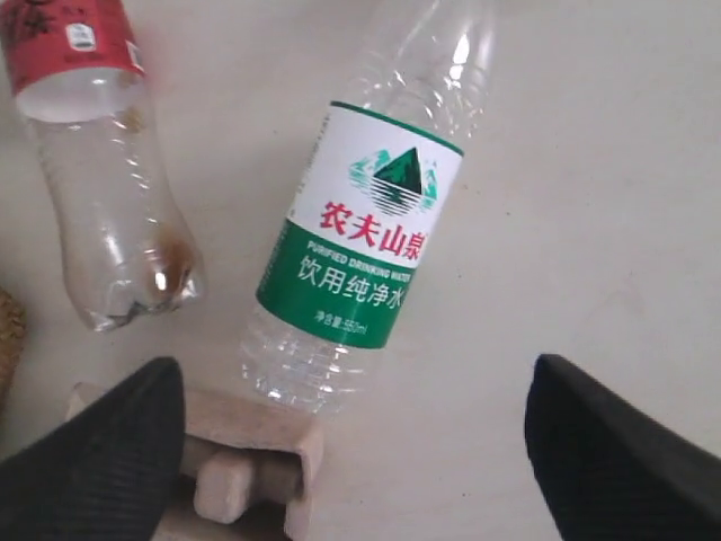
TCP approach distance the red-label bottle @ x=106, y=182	197mm
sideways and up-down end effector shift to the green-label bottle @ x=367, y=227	right by 5mm / up by 4mm
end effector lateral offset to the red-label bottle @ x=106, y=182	left by 134mm
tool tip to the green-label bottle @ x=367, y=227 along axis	104mm
